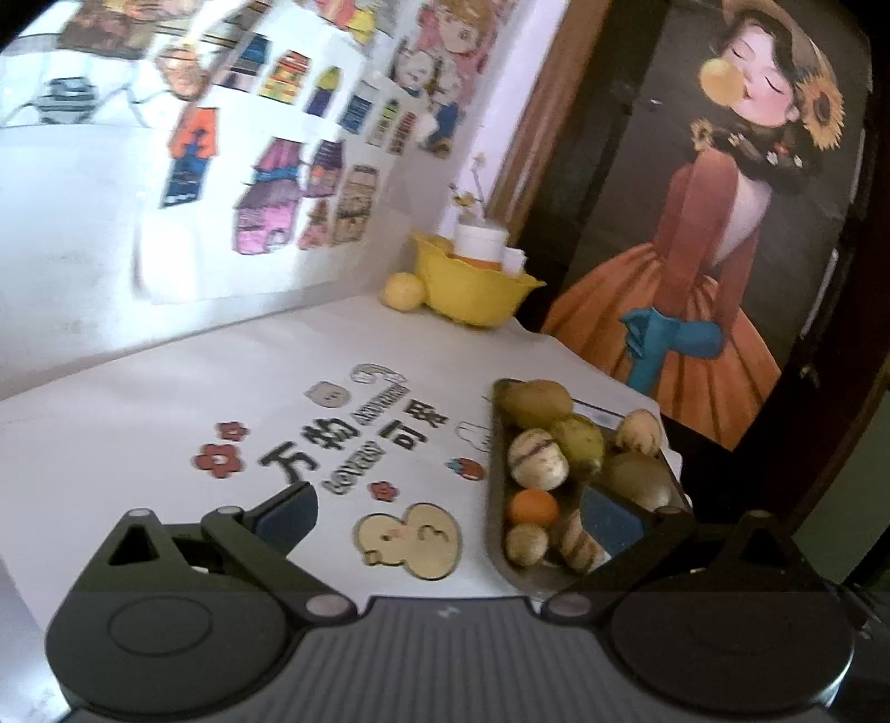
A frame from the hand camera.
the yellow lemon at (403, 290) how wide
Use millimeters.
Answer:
Around 60 millimeters across.
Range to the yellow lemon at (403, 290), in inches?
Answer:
The camera is 22.6 inches from the yellow lemon at (403, 290).
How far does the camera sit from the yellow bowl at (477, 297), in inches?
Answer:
Roughly 23.3 inches.
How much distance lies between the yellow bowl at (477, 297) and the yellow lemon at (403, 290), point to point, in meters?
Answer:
Looks like 0.108 meters.
